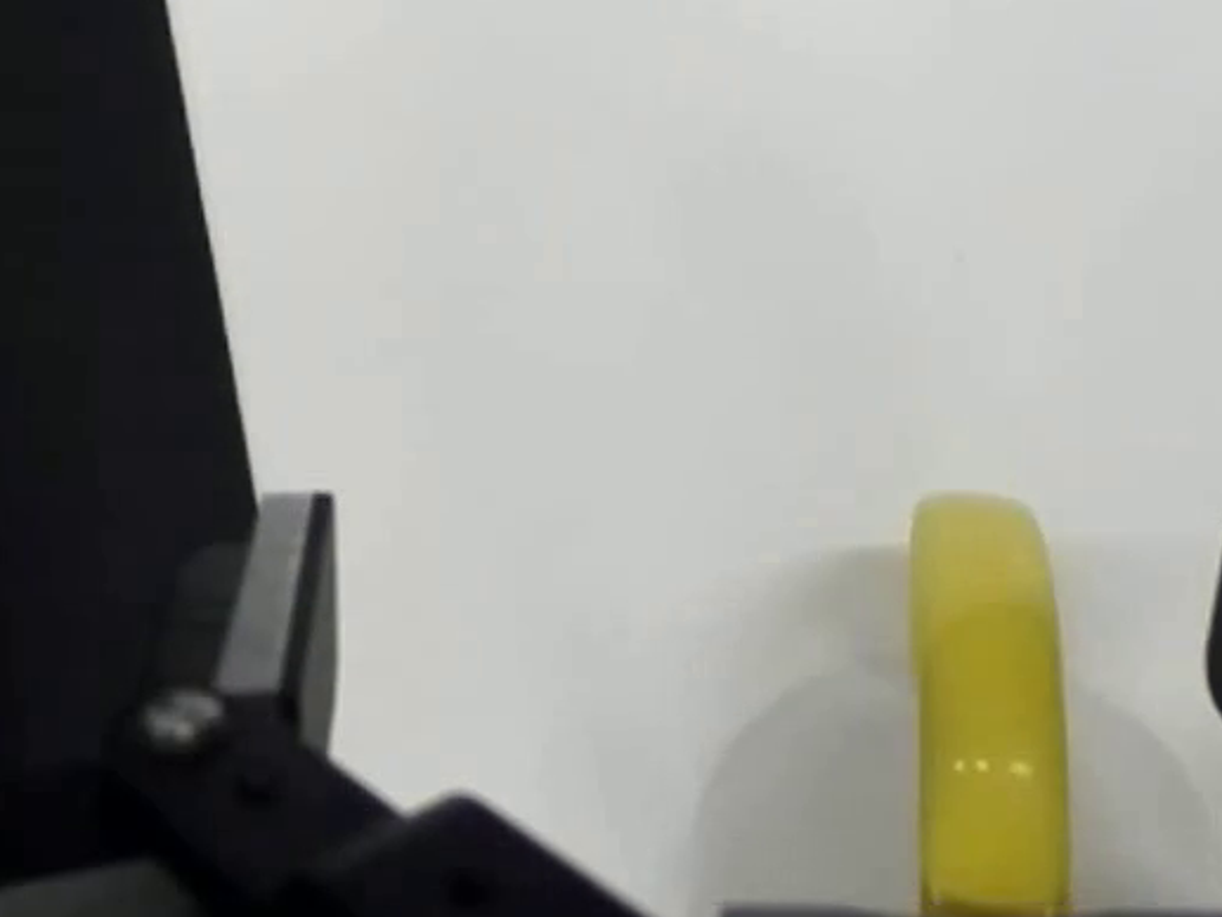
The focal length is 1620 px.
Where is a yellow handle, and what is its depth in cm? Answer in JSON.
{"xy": [977, 542], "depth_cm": 20.2}
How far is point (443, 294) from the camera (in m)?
0.259
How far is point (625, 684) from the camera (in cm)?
26.8
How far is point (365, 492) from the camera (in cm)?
27.1
